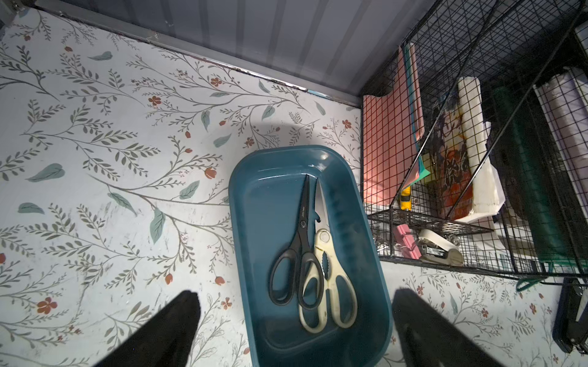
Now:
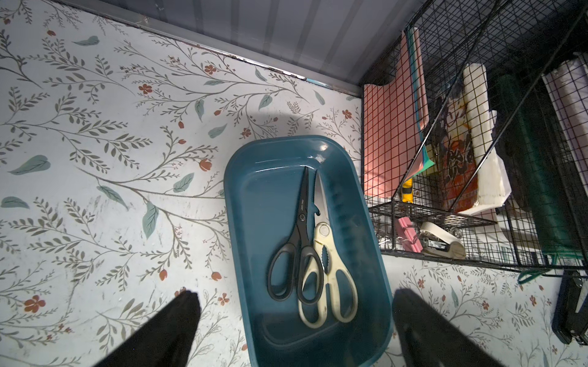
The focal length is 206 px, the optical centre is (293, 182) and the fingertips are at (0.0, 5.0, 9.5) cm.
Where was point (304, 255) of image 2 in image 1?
[305, 261]
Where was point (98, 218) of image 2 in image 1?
[108, 224]
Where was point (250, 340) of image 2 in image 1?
[252, 343]
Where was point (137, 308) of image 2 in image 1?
[144, 310]
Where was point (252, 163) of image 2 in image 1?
[255, 171]
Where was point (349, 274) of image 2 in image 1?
[349, 280]
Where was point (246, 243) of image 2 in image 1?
[249, 249]
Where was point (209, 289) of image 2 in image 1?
[213, 293]
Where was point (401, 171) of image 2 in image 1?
[398, 180]
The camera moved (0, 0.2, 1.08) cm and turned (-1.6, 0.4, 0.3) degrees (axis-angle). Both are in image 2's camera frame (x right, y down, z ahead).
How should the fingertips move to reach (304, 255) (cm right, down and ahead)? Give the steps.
Match in image 1: (305, 261)
Lens distortion: small
With the camera's turn undone = (305, 261) rotated by (1.6, -0.4, -0.3) degrees = (304, 254)
Disparity in y = 254 − 255 = -1 px, too small to triangulate
Depth ≈ 26.9 cm
Right of the camera ≈ 1.5 cm
Down from the camera ≈ 8.9 cm
Offset = (right, down, depth) − fingertips = (1.5, 8.9, 26.9) − (0.0, 5.0, 9.5) = (1.5, 3.9, 17.4) cm
Between the fingers? no
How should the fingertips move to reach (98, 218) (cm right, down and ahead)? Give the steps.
Match in image 1: (108, 224)
Lens distortion: small
With the camera's turn undone = (108, 224) rotated by (1.6, -0.4, -0.3) degrees = (107, 219)
Disparity in x = 107 − 98 = 9 px, too small to triangulate
Depth ≈ 23.3 cm
Right of the camera ≈ -22.1 cm
Down from the camera ≈ 3.8 cm
Offset = (right, down, depth) − fingertips = (-22.1, 3.8, 23.3) − (0.0, 5.0, 9.5) = (-22.1, -1.2, 13.8) cm
Between the fingers? no
